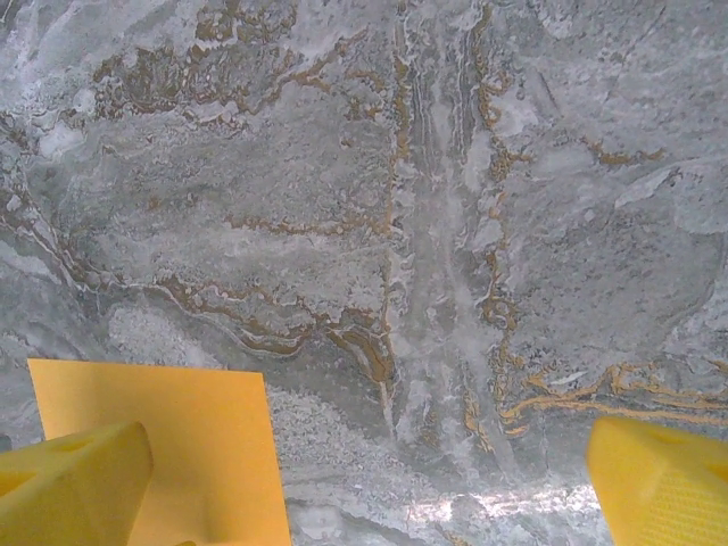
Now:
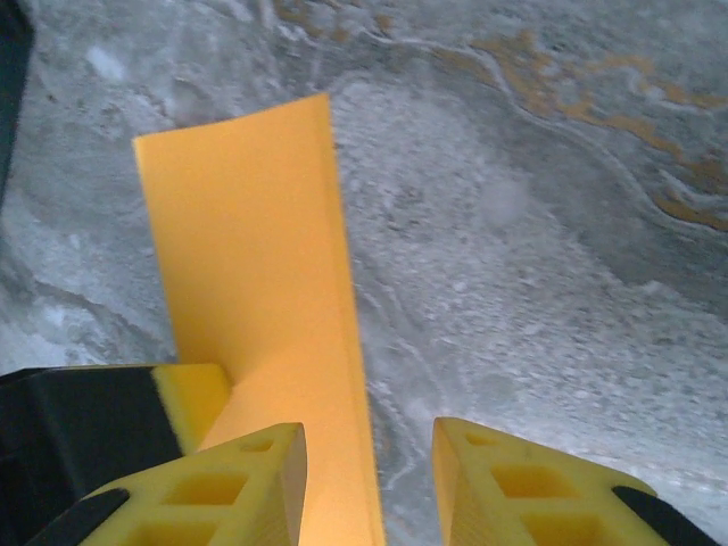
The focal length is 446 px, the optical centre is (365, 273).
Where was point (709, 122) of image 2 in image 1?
[245, 304]
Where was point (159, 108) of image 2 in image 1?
[24, 341]
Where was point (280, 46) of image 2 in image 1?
[79, 295]
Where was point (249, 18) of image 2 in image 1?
[60, 282]
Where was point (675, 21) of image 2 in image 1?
[218, 264]
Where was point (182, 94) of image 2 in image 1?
[35, 330]
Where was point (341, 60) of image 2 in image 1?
[108, 298]
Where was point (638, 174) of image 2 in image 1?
[234, 332]
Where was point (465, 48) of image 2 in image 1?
[155, 285]
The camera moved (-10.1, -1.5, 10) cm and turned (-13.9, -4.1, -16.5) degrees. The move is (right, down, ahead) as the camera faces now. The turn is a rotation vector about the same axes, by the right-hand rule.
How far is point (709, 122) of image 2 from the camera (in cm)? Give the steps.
Same point in image 1: (245, 304)
Lens distortion: small
Without the rotation = (245, 304) rotated by (13.9, 4.1, 16.5) degrees = (288, 166)
Shift in x = 288 - 709 = -421 px
Pixels from centre = 288 - 365 = -77 px
Depth = (focal length * move right - pixels from centre * move ahead) / shift = (446 * (-10.1) - (-77) * 10) / (-421) = (-4504.6 - (-770)) / (-421) = -3734.6 / (-421) = 8.9 cm
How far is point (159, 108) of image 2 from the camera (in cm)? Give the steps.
Same point in image 1: (24, 341)
Lens distortion: small
Without the rotation = (24, 341) rotated by (13.9, 4.1, 16.5) degrees = (76, 141)
Shift in x = 76 - 159 = -83 px
Pixels from centre = 76 - 365 = -289 px
Depth = (focal length * move right - pixels from centre * move ahead) / shift = (446 * (-10.1) - (-289) * 10) / (-83) = (-4504.6 - (-2890)) / (-83) = -1614.6 / (-83) = 19.5 cm
